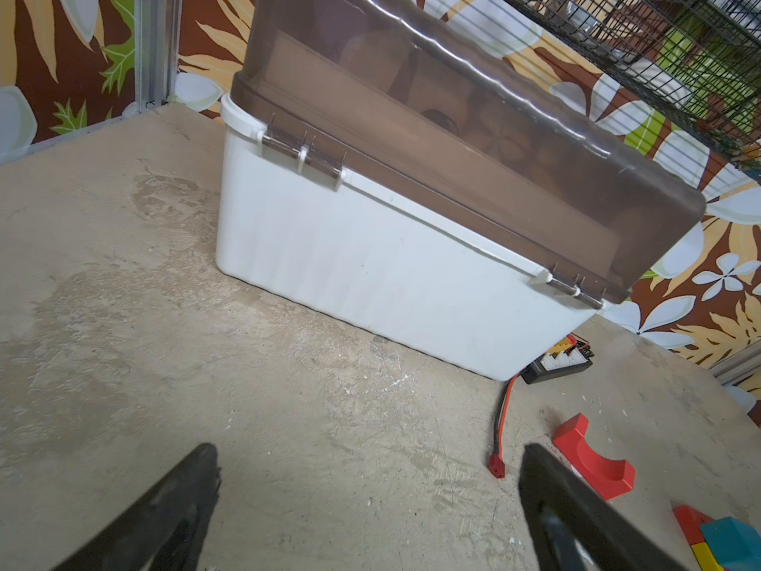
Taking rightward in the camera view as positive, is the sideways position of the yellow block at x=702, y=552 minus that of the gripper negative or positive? positive
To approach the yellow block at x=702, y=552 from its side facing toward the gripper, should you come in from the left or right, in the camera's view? left
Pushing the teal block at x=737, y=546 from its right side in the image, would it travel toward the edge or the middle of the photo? the middle
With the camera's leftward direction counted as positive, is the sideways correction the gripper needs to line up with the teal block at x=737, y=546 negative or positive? negative
